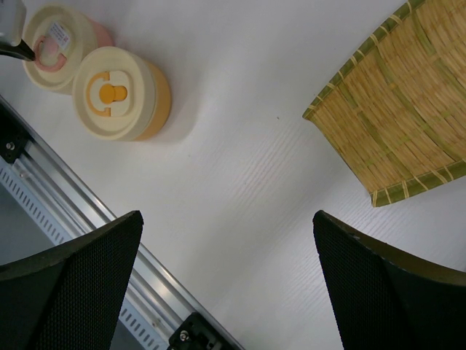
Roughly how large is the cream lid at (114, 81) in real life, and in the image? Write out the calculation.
Actual span ≈ 11.4 cm
Edge pixels: (111, 139), (116, 47)
Span in pixels = √((116 - 111)² + (139 - 47)²) = 92 px
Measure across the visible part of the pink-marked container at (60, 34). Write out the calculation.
Actual span ≈ 12.0 cm
Edge pixels: (30, 79), (85, 16)
Span in pixels = √((85 - 30)² + (79 - 16)²) = 84 px
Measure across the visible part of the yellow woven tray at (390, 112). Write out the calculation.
Actual span ≈ 17.9 cm
Edge pixels: (384, 22), (384, 204)
Span in pixels = 204 - 22 = 182 px
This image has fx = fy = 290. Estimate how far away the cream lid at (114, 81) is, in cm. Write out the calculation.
Depth = focal length × actual span / span in pixels = 290 × 11.4 / 92 = 35.9 cm
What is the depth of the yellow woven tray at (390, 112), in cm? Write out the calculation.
Depth = focal length × actual span / span in pixels = 290 × 17.9 / 182 = 28.5 cm
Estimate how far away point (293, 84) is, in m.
0.341
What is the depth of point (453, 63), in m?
0.279
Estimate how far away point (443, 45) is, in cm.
27.8
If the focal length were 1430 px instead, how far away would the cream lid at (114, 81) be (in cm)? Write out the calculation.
Depth = focal length × actual span / span in pixels = 1430 × 11.4 / 92 = 177.2 cm
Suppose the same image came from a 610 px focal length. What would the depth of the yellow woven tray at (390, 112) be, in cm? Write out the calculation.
Depth = focal length × actual span / span in pixels = 610 × 17.9 / 182 = 60.0 cm
